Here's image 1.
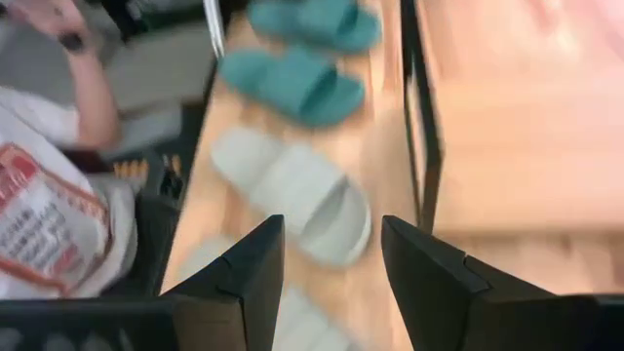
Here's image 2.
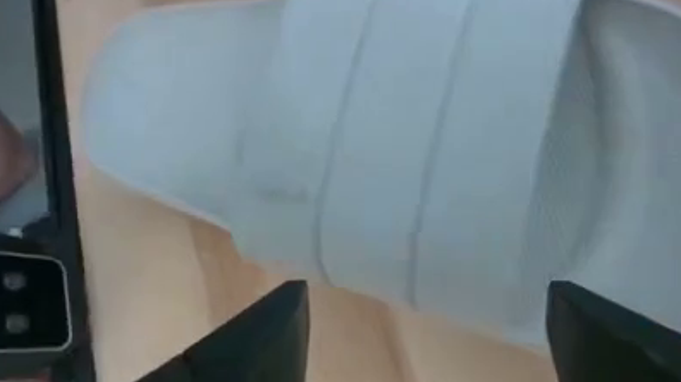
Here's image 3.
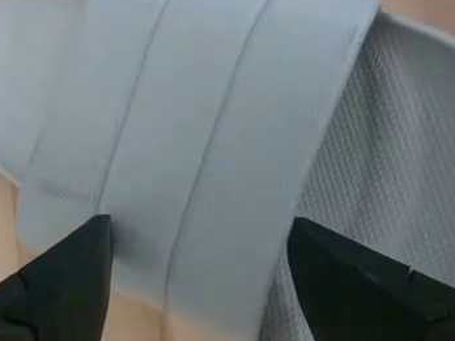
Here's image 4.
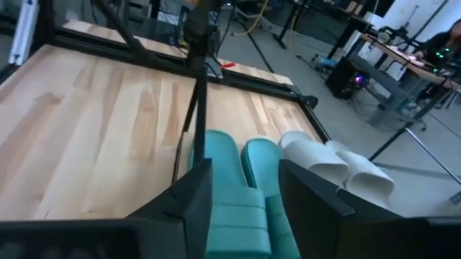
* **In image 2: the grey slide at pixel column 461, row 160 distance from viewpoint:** 13 centimeters
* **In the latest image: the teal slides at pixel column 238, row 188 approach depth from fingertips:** 14 centimeters
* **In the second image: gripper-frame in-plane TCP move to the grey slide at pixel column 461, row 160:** Right by 1 centimeter; up by 2 centimeters
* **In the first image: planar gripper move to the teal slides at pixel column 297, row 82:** Left by 3 centimeters; up by 2 centimeters
